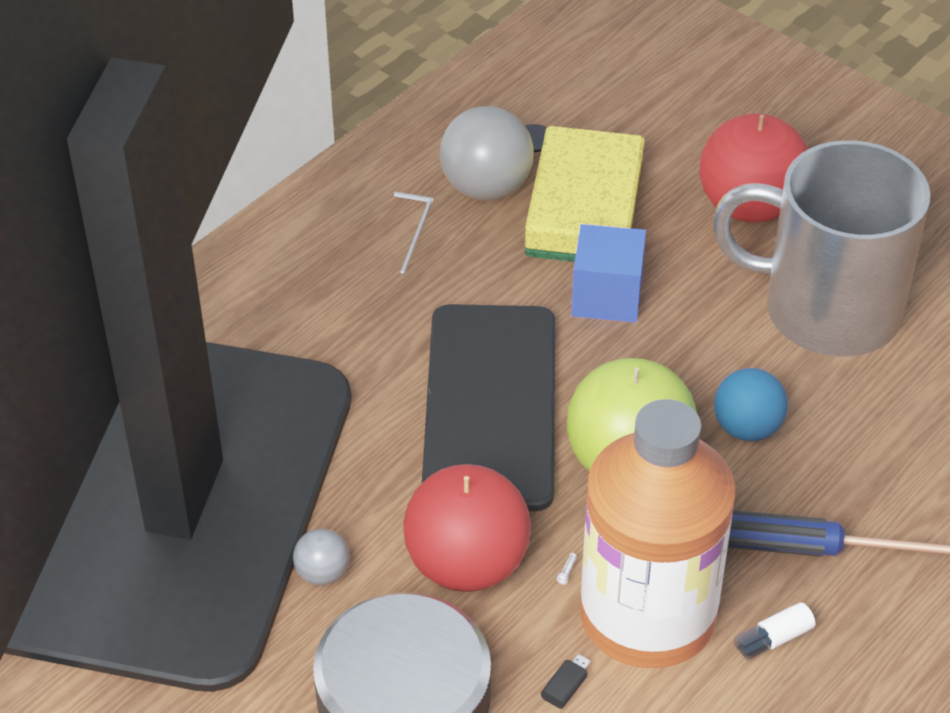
- the ball at [750, 404] distance from the plug at [775, 631]: 5in.
- the block at [608, 272] distance from the phone at [493, 394]: 4in.
- the point at [889, 5] distance from the point at [283, 379]: 71in.
- the point at [831, 702] distance from the point at [48, 575]: 16in.
- the point at [319, 581] distance from the point at [931, 102]: 69in.
- the ball at [750, 404] depth value: 42in.
- camera range to the point at [319, 581]: 40in.
- more remote of the point at [889, 5] and the phone at [493, 394]: The point at [889, 5].
